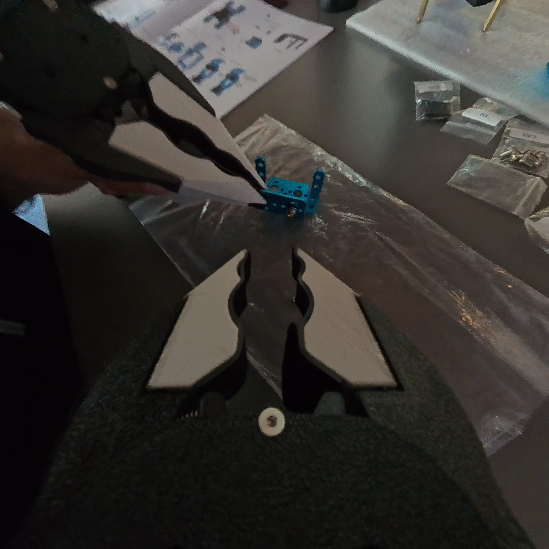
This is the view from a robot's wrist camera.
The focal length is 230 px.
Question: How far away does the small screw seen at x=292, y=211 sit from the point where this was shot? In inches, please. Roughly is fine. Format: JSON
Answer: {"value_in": 7}

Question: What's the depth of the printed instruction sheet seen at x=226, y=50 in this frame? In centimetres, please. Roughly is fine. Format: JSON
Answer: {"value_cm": 31}

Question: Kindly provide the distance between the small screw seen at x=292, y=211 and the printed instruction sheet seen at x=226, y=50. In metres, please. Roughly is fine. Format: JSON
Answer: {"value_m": 0.29}

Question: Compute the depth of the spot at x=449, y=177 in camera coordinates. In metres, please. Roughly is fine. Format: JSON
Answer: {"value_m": 0.19}

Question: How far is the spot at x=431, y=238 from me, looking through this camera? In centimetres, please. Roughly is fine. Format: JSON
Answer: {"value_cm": 18}

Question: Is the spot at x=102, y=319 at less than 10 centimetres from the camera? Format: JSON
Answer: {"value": false}

